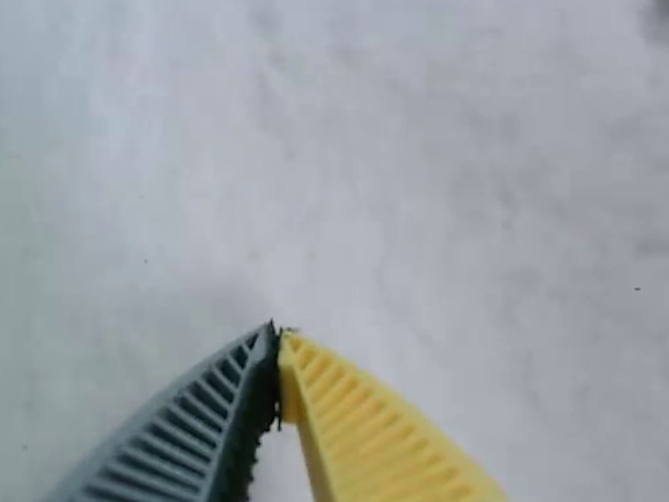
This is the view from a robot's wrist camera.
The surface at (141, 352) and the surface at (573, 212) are 12 cm apart.
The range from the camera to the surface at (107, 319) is 15 cm.
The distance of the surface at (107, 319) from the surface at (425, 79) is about 11 cm.
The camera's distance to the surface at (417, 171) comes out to 16 cm.
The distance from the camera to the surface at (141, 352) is 15 cm.
